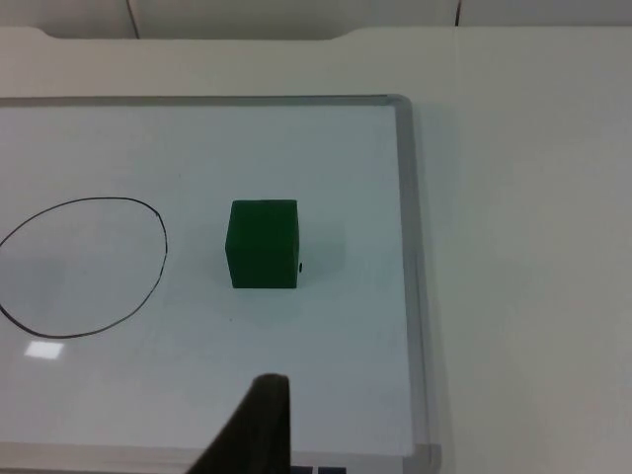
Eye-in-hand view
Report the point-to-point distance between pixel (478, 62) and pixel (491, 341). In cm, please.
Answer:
34.6 cm
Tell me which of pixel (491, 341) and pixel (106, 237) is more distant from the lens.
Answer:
Pixel (106, 237)
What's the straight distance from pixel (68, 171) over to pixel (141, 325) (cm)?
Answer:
20.1 cm
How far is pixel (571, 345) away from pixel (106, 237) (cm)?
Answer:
37.0 cm
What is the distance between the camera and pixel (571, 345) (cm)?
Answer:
42.0 cm
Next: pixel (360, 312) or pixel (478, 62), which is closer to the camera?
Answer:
Pixel (360, 312)
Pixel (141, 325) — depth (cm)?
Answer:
44.6 cm
